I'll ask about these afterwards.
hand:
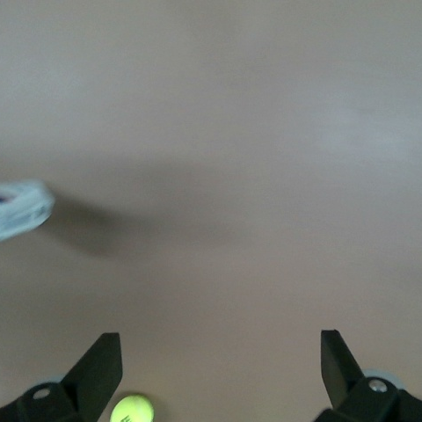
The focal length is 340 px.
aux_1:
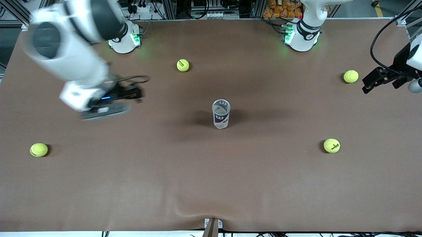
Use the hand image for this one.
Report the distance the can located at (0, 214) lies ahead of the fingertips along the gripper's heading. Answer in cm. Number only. 22.3
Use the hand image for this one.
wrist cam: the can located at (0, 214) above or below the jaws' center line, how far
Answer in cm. up: 3.3
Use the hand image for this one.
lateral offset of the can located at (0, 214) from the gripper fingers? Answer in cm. left: 26.1
